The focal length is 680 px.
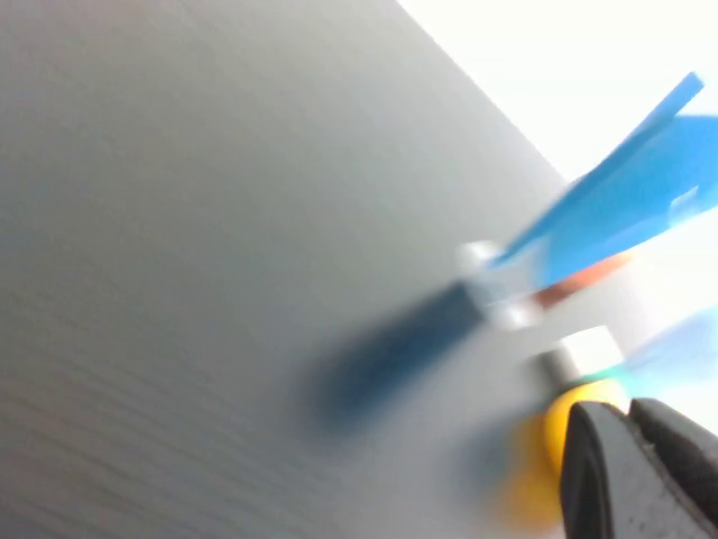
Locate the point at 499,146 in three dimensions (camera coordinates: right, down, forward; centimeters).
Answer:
(10.3, -9.6, 50.8)

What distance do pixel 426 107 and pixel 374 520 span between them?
0.311 meters

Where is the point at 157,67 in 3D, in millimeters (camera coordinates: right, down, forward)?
(-70, -71, 236)

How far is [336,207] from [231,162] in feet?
0.155

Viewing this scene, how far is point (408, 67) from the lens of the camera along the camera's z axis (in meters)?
0.465

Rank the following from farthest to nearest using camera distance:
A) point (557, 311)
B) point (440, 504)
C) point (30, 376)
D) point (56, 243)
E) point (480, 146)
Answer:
point (480, 146) → point (557, 311) → point (440, 504) → point (56, 243) → point (30, 376)

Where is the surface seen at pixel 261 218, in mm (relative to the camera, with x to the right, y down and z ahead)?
(-32, -19, 220)

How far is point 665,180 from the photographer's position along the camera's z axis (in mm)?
280

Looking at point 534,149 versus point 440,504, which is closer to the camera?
point 440,504

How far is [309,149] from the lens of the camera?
0.900ft

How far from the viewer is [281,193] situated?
0.238 meters

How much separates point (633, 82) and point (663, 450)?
2.108ft

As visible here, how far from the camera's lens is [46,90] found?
0.621 ft

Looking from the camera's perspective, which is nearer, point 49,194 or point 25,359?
point 25,359

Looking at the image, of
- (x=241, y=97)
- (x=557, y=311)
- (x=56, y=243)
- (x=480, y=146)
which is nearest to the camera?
(x=56, y=243)

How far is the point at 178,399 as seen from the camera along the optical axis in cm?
15.6

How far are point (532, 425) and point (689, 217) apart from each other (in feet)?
0.358

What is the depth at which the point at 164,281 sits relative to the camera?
175 mm

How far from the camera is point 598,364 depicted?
0.347 meters

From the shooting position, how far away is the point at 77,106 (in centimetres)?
19.4

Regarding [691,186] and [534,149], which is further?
[534,149]

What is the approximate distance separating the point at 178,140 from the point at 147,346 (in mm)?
83

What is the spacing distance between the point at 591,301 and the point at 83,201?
33.1 cm
